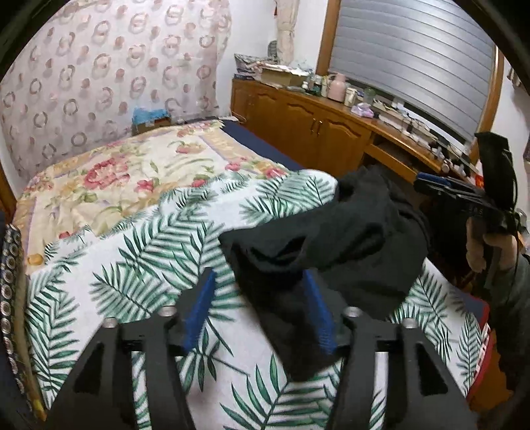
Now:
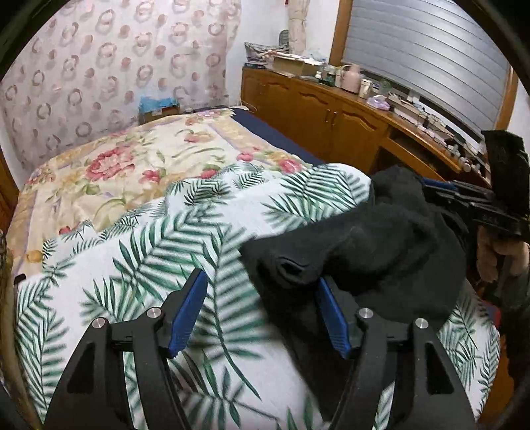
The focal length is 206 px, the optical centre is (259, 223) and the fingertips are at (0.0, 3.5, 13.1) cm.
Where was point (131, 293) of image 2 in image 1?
[133, 274]
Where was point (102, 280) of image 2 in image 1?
[110, 265]
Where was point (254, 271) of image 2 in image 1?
[229, 254]
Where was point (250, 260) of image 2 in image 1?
[226, 246]
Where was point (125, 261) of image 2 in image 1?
[128, 249]
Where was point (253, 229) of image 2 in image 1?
[230, 224]
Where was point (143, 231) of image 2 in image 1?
[143, 227]
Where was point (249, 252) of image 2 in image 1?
[227, 240]
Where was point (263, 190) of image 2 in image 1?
[241, 194]
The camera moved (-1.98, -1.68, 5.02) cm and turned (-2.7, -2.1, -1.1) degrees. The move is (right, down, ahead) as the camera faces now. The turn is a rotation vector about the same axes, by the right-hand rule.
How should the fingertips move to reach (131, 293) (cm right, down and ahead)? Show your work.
In image 1: (133, 274)
Lens distortion: too large to triangulate
Depth by eye: about 14.1 cm
Right of the camera: about -10.8 cm
Down from the camera: about 5.9 cm
Offset = (right, down, depth) - fingertips = (-10.8, 5.9, 14.1) - (0.0, 3.5, 13.1) = (-10.8, 2.4, 1.0) cm
Between the fingers? no
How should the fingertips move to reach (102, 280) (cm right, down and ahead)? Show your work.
In image 1: (110, 265)
Lens distortion: too large to triangulate
Depth by eye: about 14.3 cm
Right of the camera: about -14.5 cm
Down from the camera: about 5.3 cm
Offset = (right, down, depth) - fingertips = (-14.5, 5.3, 14.3) - (0.0, 3.5, 13.1) = (-14.5, 1.8, 1.2) cm
Between the fingers? no
